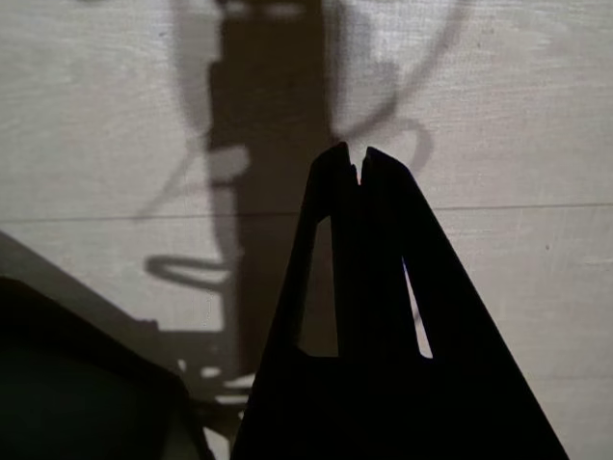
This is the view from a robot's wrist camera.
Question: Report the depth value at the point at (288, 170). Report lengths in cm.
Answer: approx. 45.7 cm

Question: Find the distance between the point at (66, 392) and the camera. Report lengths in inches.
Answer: approx. 19.0 in

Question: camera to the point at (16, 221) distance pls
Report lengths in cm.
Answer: approx. 47.9 cm

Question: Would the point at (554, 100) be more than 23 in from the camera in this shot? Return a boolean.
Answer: false

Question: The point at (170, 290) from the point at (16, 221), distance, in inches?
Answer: approx. 5.1 in

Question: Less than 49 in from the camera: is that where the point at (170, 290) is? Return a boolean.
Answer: true

